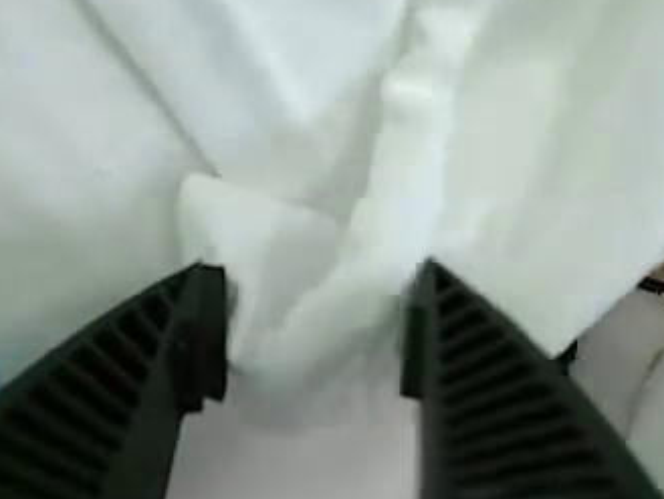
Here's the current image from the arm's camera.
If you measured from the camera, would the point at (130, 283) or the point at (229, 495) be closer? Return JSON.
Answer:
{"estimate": "point at (130, 283)"}
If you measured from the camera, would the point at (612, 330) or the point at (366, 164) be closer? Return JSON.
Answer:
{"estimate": "point at (366, 164)"}
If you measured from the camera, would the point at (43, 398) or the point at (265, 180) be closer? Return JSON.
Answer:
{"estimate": "point at (43, 398)"}
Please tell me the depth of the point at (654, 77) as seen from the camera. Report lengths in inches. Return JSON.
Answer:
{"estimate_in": 6.0}
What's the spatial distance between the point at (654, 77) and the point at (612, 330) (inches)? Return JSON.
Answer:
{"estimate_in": 2.0}
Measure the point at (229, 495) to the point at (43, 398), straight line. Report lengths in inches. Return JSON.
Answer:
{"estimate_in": 3.2}
